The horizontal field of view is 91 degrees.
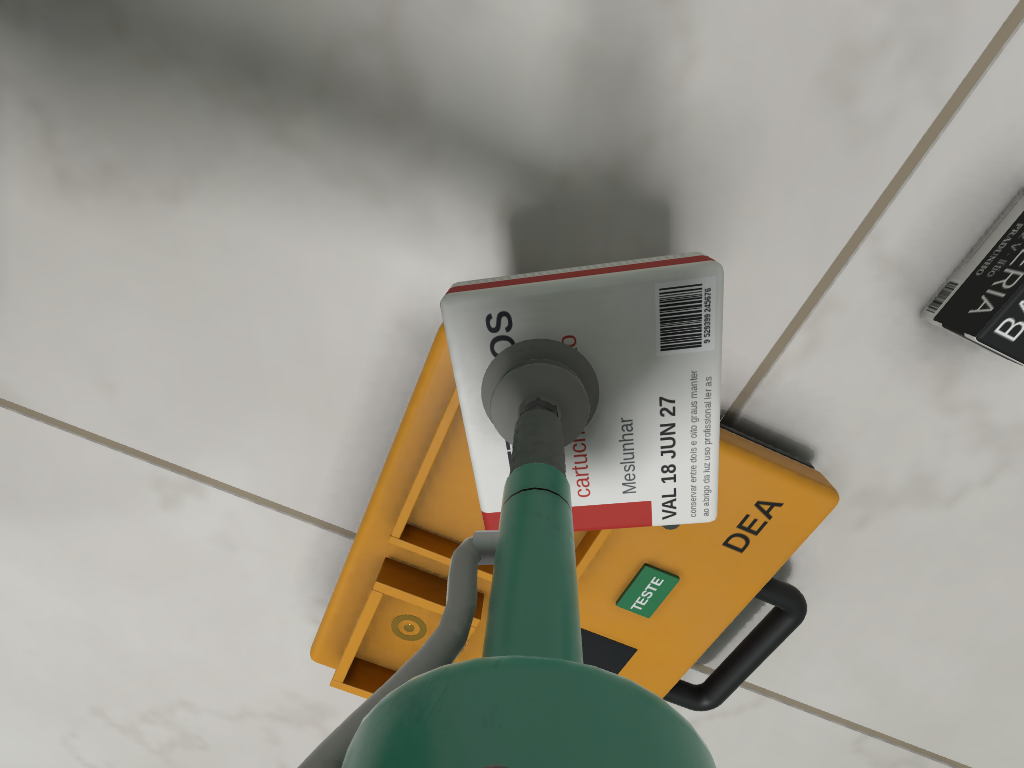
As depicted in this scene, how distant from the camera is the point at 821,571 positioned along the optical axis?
14.97 inches

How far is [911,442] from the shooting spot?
33.3 cm

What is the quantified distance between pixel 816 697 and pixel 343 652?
15.77 inches

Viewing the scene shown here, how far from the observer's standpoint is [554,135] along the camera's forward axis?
0.892 ft

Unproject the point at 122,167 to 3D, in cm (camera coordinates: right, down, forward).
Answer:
(-22.7, -12.6, 29.3)

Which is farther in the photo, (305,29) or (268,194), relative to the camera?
(268,194)

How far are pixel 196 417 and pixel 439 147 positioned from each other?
0.255 m

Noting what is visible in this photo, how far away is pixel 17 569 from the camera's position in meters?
0.433

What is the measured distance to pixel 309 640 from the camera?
44.6 centimetres

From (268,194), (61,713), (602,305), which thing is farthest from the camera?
(61,713)

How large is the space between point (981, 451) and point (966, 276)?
0.432 feet

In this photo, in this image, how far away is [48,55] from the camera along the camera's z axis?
0.271 metres

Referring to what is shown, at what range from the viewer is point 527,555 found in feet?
0.330

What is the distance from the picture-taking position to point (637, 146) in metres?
0.272

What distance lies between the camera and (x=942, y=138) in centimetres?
26.2

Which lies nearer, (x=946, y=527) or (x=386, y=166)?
(x=386, y=166)

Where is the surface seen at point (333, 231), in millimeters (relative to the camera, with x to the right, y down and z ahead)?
(-107, -91, 300)

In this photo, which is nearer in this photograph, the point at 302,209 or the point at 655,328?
the point at 655,328

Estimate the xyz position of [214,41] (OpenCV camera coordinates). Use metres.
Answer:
(-0.157, -0.180, 0.264)

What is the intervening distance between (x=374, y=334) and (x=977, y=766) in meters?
0.655

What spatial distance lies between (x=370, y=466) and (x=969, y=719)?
0.555m

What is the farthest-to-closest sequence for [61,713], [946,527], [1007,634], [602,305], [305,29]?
[61,713] → [1007,634] → [946,527] → [305,29] → [602,305]

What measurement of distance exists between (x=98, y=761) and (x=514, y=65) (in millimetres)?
784
